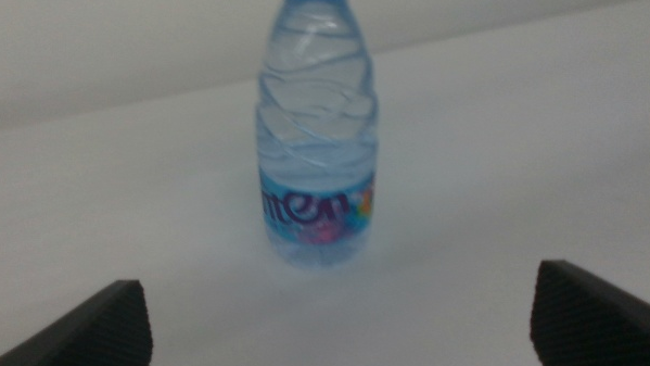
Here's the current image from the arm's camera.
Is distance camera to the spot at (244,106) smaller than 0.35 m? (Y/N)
N

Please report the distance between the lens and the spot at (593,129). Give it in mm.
Looking through the camera, the spot at (593,129) is about 404 mm away.

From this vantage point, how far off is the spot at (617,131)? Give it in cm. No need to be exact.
The depth of the spot at (617,131) is 40 cm.

